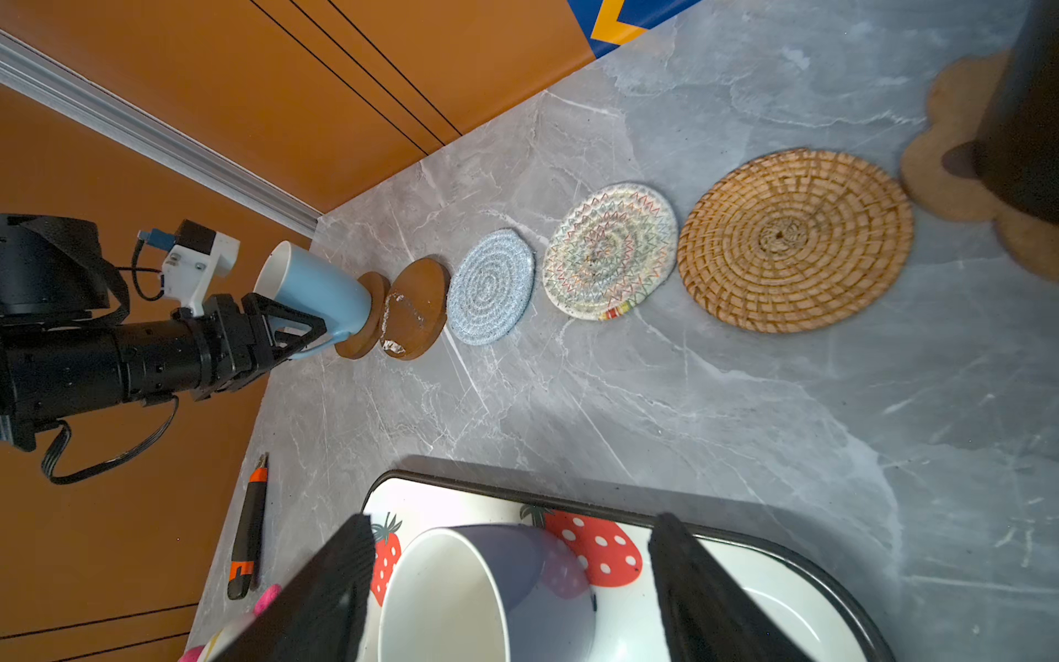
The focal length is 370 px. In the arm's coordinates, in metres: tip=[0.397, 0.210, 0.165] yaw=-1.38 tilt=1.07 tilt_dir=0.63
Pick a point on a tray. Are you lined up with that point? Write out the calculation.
Tray: at (807, 603)
Spot straight below the gripper: (681, 519)
Gap right in the picture ~ 0.048 m
Gap up in the picture ~ -0.030 m
Picture right, in the arm's axes = (cos(yaw), sin(yaw)) = (cos(-1.38), sin(-1.38)) = (0.190, -0.982)
Picture up, in the arm's axes = (-sin(yaw), cos(yaw)) = (0.982, 0.190)
Move = gap right * picture right + gap up * picture up = 0.048 * (0.190, -0.982) + (-0.030) * (0.982, 0.190) = (-0.020, -0.053) m
Target = tip + move = (0.397, 0.210) + (-0.020, -0.053) = (0.377, 0.157) m
Length of the move = sqrt((-0.020)**2 + (-0.053)**2) = 0.057 m
Lined up (within 0.02 m)? 0.057 >= 0.02, so no
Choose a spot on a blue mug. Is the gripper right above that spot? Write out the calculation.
Blue mug: at (299, 279)
Spot straight below the gripper: (681, 519)
Gap right in the picture ~ -0.309 m
Gap up in the picture ~ 0.208 m
Picture right, in the arm's axes = (cos(yaw), sin(yaw)) = (cos(-1.38), sin(-1.38)) = (0.190, -0.982)
Picture up, in the arm's axes = (-sin(yaw), cos(yaw)) = (0.982, 0.190)
Move = gap right * picture right + gap up * picture up = -0.309 * (0.190, -0.982) + 0.208 * (0.982, 0.190) = (0.146, 0.343) m
Target = tip + move = (0.397, 0.210) + (0.146, 0.343) = (0.543, 0.553) m
Length of the move = sqrt(0.146**2 + 0.343**2) = 0.373 m
Lined up (within 0.02 m)? 0.373 >= 0.02, so no
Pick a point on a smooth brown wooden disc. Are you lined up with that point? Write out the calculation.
Smooth brown wooden disc: at (413, 313)
Spot straight below the gripper: (681, 519)
Gap right in the picture ~ -0.236 m
Gap up in the picture ~ 0.185 m
Picture right, in the arm's axes = (cos(yaw), sin(yaw)) = (cos(-1.38), sin(-1.38)) = (0.190, -0.982)
Picture up, in the arm's axes = (-sin(yaw), cos(yaw)) = (0.982, 0.190)
Move = gap right * picture right + gap up * picture up = -0.236 * (0.190, -0.982) + 0.185 * (0.982, 0.190) = (0.137, 0.267) m
Target = tip + move = (0.397, 0.210) + (0.137, 0.267) = (0.534, 0.477) m
Length of the move = sqrt(0.137**2 + 0.267**2) = 0.300 m
Lined up (within 0.02 m)? 0.300 >= 0.02, so no
